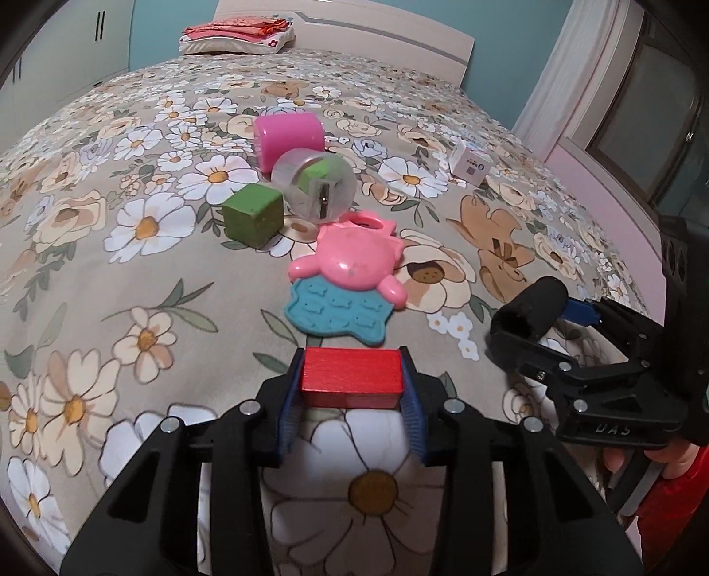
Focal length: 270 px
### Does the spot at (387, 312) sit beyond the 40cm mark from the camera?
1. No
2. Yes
1

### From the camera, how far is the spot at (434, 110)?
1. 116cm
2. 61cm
2

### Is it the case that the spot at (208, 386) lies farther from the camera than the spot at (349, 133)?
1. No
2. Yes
1

